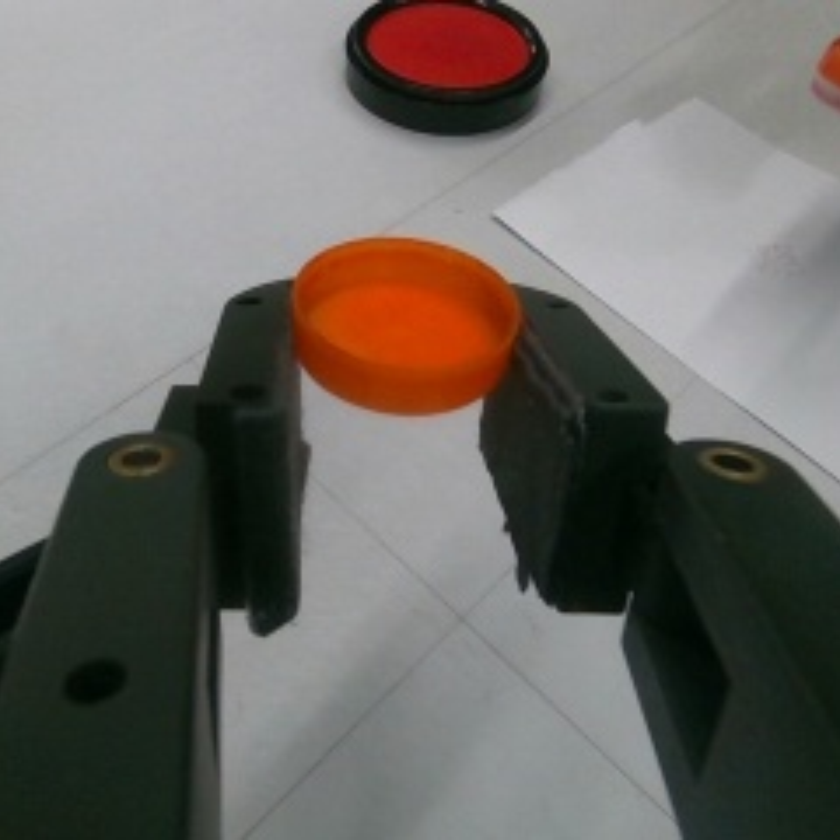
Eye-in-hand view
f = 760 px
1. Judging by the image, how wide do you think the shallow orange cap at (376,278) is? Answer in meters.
0.031 meters
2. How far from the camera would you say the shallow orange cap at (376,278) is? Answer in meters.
0.113 meters
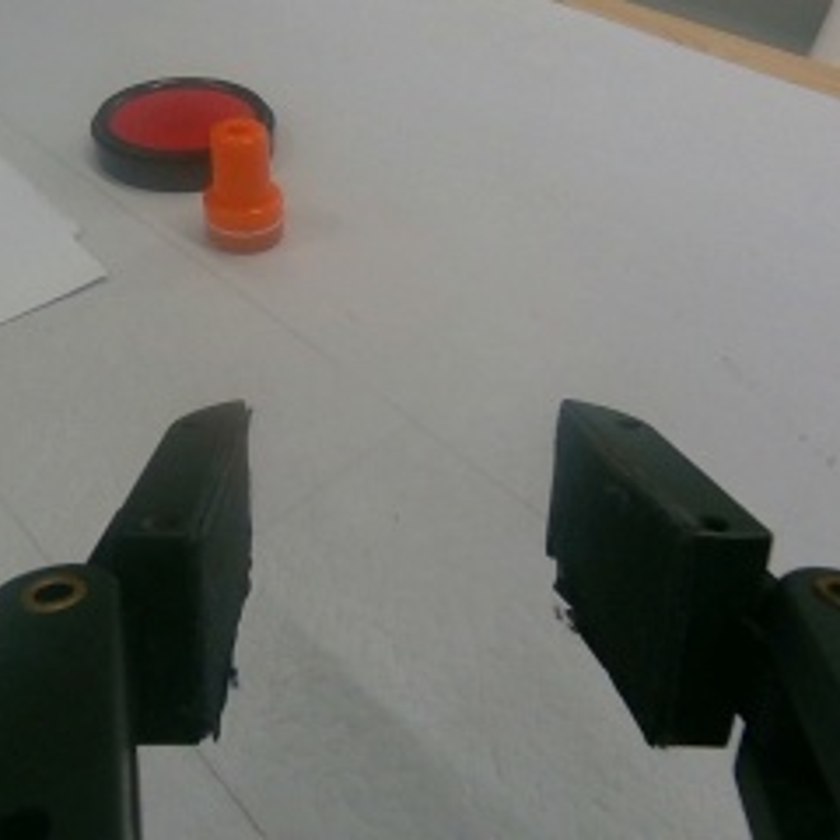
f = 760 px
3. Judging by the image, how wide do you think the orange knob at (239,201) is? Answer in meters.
0.020 meters
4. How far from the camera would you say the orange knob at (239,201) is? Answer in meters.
0.240 meters
